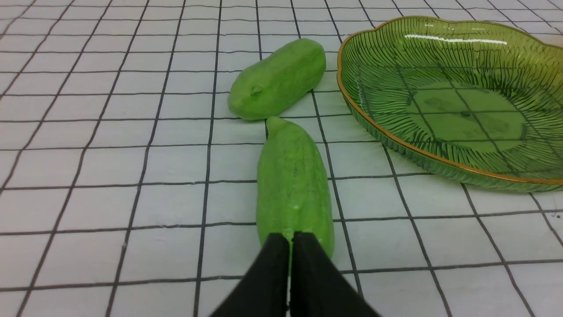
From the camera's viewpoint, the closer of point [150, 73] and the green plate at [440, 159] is the green plate at [440, 159].
